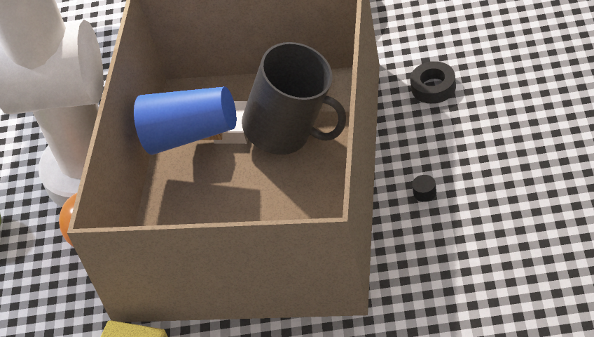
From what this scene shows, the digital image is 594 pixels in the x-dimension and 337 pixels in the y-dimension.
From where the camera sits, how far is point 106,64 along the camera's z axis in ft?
5.530

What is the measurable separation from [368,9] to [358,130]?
0.218 meters

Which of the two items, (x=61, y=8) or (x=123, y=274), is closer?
(x=123, y=274)

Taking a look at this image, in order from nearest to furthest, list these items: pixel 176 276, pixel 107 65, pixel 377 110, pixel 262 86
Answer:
1. pixel 176 276
2. pixel 262 86
3. pixel 377 110
4. pixel 107 65

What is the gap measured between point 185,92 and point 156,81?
6.54 inches

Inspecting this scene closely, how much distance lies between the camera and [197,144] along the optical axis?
1549 mm

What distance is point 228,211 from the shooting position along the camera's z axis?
1466mm

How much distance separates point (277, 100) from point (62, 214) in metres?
0.291

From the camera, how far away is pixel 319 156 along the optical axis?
1501 mm

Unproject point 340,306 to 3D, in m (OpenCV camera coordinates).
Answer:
(0.049, 0.153, 1.326)

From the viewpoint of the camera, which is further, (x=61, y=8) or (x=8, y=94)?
(x=61, y=8)

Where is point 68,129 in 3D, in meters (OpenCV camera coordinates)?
(-0.274, -0.047, 1.434)

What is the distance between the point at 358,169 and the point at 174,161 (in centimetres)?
31.3

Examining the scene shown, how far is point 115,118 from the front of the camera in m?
1.422

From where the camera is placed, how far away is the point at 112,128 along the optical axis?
140.7 centimetres

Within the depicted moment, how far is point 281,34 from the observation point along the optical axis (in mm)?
1560

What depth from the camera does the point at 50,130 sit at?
4.714ft
